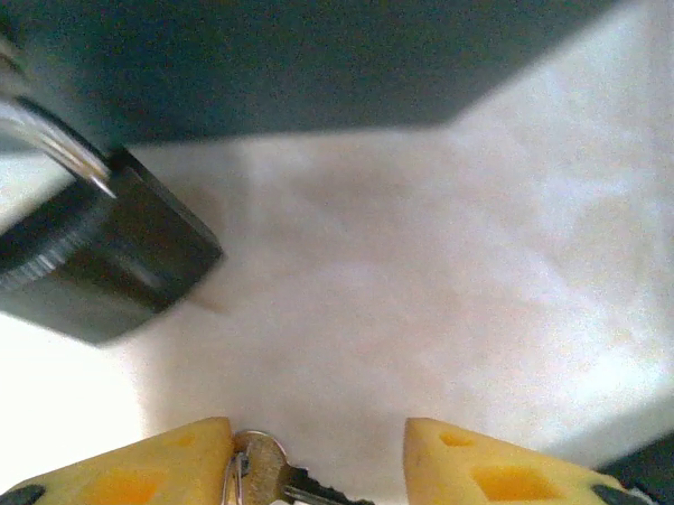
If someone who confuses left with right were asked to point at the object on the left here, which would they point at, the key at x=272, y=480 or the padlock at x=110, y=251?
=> The key.
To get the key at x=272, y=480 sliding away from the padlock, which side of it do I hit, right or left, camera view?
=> Left.
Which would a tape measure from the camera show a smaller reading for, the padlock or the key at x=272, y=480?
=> The padlock.
